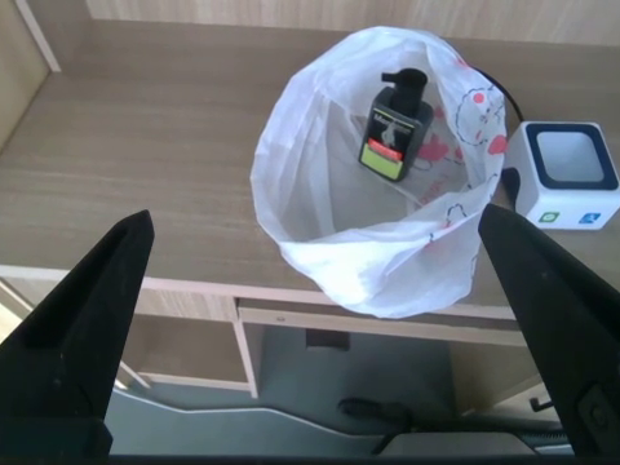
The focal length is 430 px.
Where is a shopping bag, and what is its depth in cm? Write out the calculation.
Pixel: (380, 206)
Edges: (261, 136), (491, 200)
Size in the image = sqrt((491 - 261)^2 + (200 - 136)^2) = 239 px
Real size ≈ 24.8 cm
Distance from the camera = focal length * real size / size in the image = 430 * 24.8 / 239 = 44.6 cm
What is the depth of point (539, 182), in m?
0.441
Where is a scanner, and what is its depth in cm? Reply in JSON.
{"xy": [567, 175], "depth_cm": 44.6}
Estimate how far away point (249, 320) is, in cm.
56.0
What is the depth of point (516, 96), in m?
0.597
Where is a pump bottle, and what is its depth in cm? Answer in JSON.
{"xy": [392, 123], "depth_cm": 44.6}
